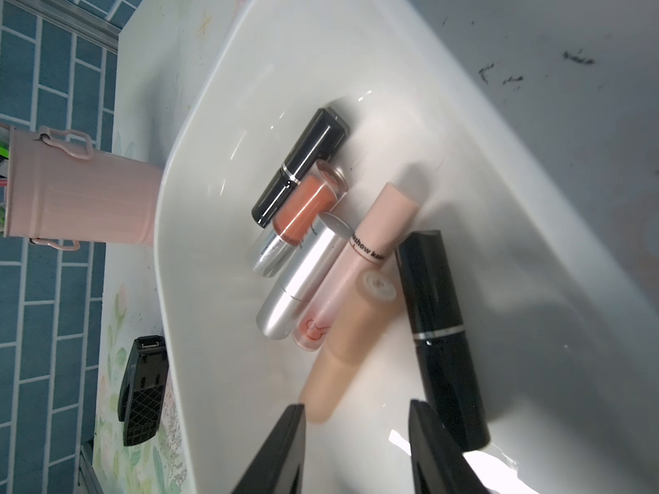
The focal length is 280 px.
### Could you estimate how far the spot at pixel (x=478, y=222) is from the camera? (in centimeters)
11.0 centimeters

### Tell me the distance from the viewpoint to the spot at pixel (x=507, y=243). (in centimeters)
10.2 centimeters

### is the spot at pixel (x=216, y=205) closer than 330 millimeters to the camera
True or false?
true

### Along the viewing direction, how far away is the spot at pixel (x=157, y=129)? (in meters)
0.371 meters

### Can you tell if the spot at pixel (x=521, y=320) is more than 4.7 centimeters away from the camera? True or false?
true

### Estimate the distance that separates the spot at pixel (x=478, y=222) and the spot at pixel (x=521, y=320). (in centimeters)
3.8 centimeters

